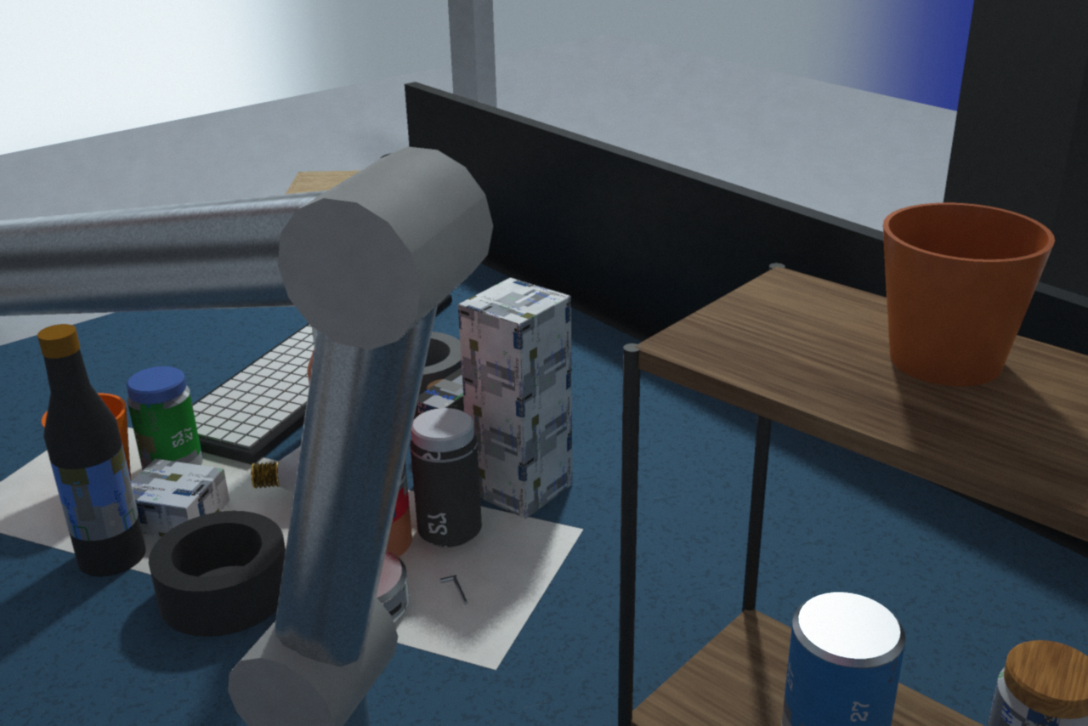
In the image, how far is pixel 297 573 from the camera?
638mm

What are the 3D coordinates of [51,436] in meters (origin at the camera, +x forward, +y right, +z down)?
(0.953, -0.417, 0.062)

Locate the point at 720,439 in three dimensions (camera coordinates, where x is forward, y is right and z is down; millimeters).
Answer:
(1200, 188, 82)

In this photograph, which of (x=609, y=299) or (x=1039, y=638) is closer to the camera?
(x=1039, y=638)

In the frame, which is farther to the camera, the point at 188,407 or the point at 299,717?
the point at 188,407

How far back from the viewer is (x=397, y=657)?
36.01 inches

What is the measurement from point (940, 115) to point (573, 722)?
507.9 centimetres

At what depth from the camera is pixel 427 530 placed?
40.69 inches

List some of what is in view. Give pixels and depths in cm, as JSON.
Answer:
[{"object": "box", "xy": [177, 494], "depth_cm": 105.9}, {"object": "bottle", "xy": [88, 462], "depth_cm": 96.1}]

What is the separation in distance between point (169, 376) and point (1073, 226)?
6.262ft

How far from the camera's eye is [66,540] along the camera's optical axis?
106.4cm

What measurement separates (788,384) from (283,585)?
31.5 centimetres

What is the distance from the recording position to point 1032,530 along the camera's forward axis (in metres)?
1.072

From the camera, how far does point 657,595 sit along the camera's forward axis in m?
0.977

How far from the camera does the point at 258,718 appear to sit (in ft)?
2.268

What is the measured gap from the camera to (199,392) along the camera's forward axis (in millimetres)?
1315

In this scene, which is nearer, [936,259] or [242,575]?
[936,259]

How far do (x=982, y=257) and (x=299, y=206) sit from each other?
1.307 feet
